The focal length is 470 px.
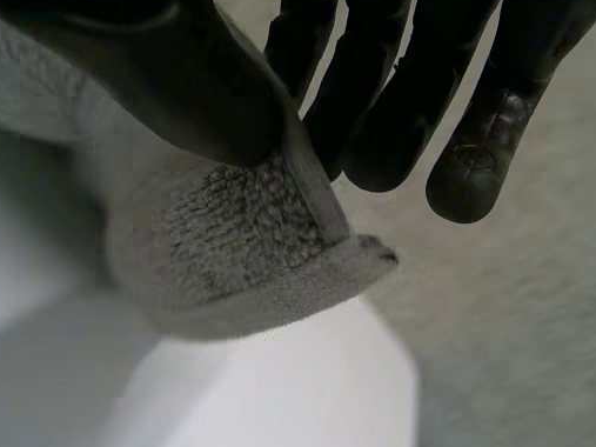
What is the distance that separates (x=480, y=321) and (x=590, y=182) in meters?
0.247

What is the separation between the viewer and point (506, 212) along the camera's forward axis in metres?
0.632

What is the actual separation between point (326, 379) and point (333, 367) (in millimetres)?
31

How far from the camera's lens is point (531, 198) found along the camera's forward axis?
618 millimetres

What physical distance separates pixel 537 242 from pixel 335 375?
1.137ft

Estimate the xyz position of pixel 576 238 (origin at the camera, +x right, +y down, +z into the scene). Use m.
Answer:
(0.381, 0.020, 0.614)

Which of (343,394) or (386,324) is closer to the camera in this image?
(343,394)

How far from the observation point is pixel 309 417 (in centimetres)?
42.8

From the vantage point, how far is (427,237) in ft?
2.205

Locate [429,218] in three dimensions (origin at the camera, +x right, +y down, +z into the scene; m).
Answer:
(0.191, -0.008, 0.665)

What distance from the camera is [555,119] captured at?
0.588 meters

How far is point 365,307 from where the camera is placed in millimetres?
701

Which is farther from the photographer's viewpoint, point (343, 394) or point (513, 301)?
point (513, 301)

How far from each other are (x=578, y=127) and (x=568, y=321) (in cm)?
27.2

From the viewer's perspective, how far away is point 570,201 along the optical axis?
1.986 ft

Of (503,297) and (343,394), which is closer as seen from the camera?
(343,394)

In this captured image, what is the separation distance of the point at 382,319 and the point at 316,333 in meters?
0.217

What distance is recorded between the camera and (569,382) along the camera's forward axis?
0.662 meters

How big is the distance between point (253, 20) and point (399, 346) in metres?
0.532

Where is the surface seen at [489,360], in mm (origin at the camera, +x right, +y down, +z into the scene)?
(291, 208, 690)

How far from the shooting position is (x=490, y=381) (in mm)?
697
